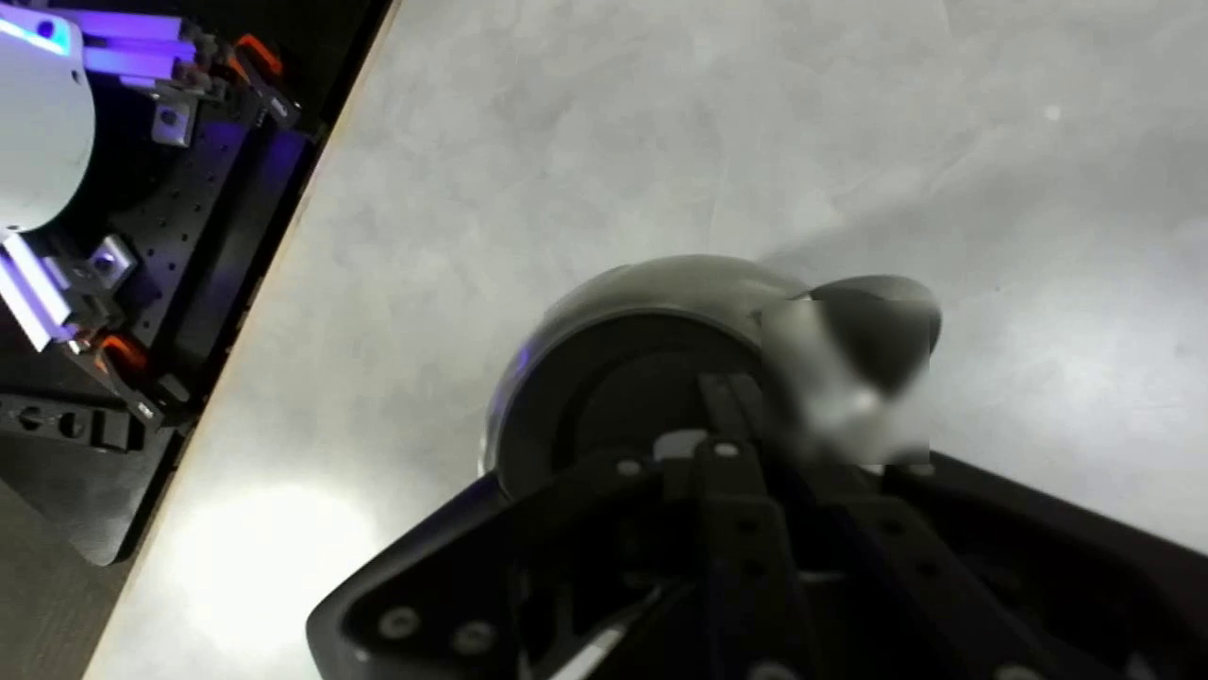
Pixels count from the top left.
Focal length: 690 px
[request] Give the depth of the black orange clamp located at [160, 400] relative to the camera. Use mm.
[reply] 511 millimeters.
